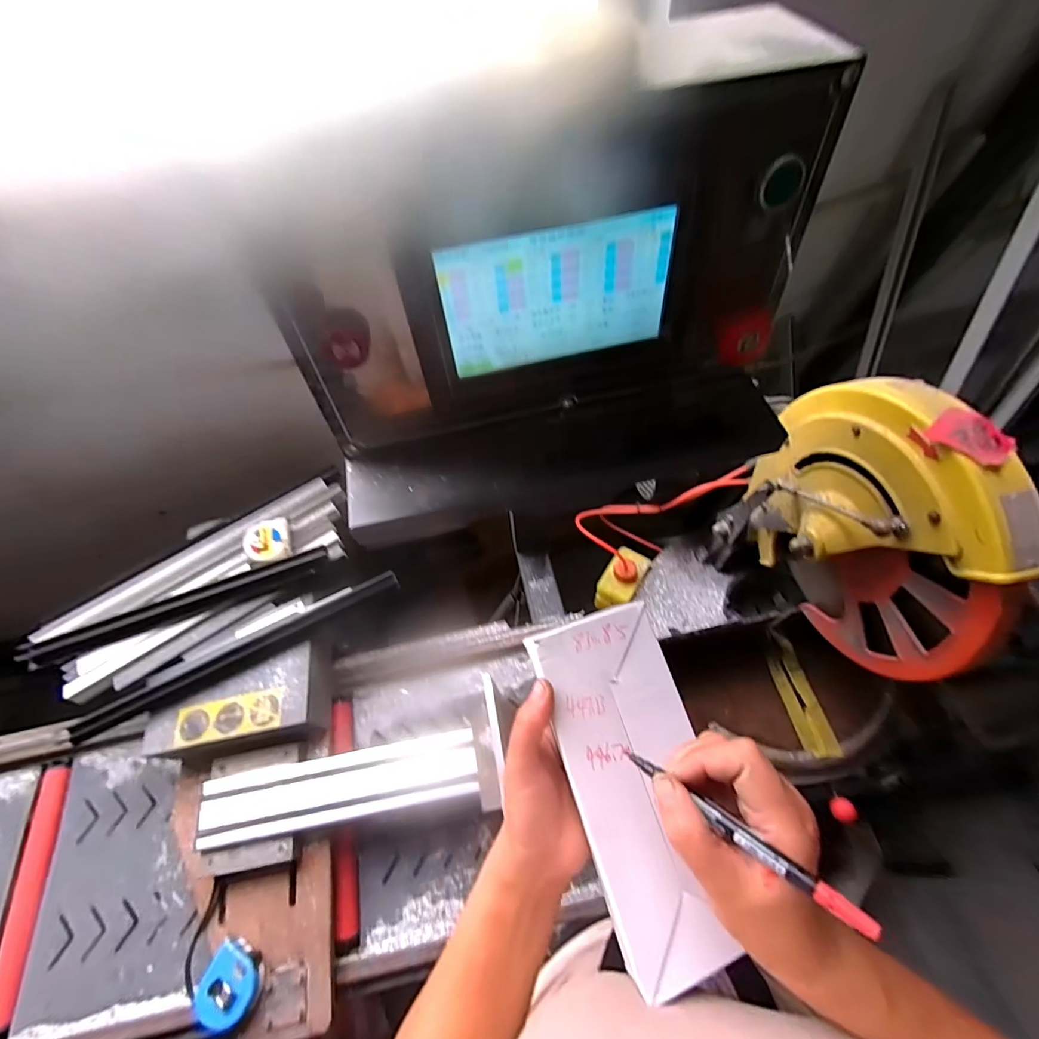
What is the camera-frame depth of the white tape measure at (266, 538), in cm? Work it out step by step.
Edges: (241, 541), (290, 541)
Actual size across the line of sight ≈ 7.6 cm
Apparent size = 290 - 241 = 49 px
Focal length ≈ 470 px
Depth = focal length * actual size / apparent size = 470 * 7.6 / 49 = 72.9 cm
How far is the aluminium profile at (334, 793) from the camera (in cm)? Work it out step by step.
Edges: (198, 816), (478, 759)
Actual size across the line of sight ≈ 40.0 cm
Apparent size = sqrt((478 - 198)^2 + (816 - 759)^2) = 286 px
Depth = focal length * actual size / apparent size = 470 * 40.0 / 286 = 65.7 cm
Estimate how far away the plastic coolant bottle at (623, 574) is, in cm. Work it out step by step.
Edges: (633, 549), (598, 609)
Actual size across the line of sight ≈ 12.2 cm
Apparent size = sqrt((633 - 598)^2 + (609 - 549)^2) = 69 px
Depth = focal length * actual size / apparent size = 470 * 12.2 / 69 = 83.1 cm
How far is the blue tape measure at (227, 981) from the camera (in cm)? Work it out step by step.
Edges: (252, 949), (203, 1031)
Actual size across the line of sight ≈ 11.2 cm
Apparent size = sqrt((252 - 203)^2 + (1031 - 949)^2) = 96 px
Depth = focal length * actual size / apparent size = 470 * 11.2 / 96 = 54.8 cm
